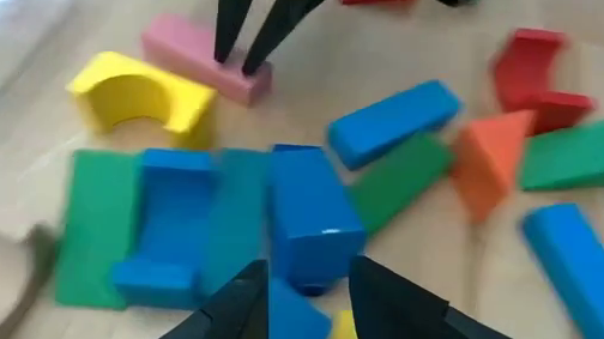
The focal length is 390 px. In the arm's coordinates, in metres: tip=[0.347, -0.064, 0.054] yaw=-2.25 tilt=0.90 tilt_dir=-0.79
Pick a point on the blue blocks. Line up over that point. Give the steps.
Blue blocks: pixel (309, 228)
Going straight down, the gripper lands at: (285, 315)
Offset right in the image ≈ 0.007 m
Offset up in the image ≈ 0.028 m
Image right, in the arm's axes = (cos(yaw), sin(yaw)) = (cos(-2.25), sin(-2.25)) = (-0.628, -0.778)
Image up, in the arm's axes = (-sin(yaw), cos(yaw)) = (0.778, -0.628)
Move = offset right × image right + offset up × image up = 0.007 × (-0.628, -0.778) + 0.028 × (0.778, -0.628) = (0.017, -0.023) m
New position = tip + move = (0.347, -0.064) + (0.017, -0.023) = (0.364, -0.087) m
Length of the move = √(0.017² + (-0.023)²) = 0.029 m
Already lined up (within 0.02 m)? 0.029 ≥ 0.02, so no
